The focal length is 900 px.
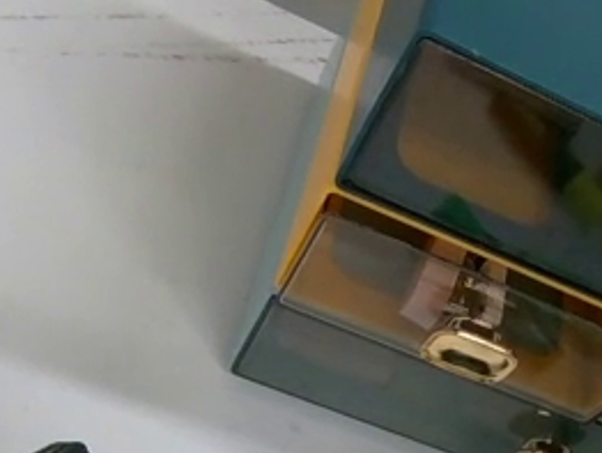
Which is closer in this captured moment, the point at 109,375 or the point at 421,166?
the point at 421,166

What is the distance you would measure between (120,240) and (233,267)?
0.060 meters

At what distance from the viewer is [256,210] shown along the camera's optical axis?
522 millimetres

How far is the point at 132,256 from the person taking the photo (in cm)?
47.7

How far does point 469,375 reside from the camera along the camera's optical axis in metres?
0.367

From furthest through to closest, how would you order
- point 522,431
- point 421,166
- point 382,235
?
point 522,431
point 382,235
point 421,166

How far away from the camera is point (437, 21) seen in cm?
28.9

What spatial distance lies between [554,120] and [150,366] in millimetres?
239

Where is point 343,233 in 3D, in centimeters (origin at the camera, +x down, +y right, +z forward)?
(0.3, 1.7, 35.2)

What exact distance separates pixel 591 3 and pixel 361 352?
17.7 cm

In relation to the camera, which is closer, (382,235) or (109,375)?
(382,235)

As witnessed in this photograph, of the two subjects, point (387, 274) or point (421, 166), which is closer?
point (421, 166)

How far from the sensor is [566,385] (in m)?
0.395

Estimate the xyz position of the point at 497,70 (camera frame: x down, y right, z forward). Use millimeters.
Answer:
(-48, 62, 286)

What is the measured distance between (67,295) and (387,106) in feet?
0.712

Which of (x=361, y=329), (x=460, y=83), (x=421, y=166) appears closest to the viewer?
(x=460, y=83)

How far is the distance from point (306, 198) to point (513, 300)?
0.341ft

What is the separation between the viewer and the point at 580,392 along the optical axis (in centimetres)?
39.6

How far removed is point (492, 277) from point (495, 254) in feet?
0.052

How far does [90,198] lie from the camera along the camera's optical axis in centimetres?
49.1

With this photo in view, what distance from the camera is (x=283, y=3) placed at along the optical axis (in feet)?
2.092

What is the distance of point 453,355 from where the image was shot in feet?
1.192

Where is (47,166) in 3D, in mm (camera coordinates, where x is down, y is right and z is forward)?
(-29, -132, 494)
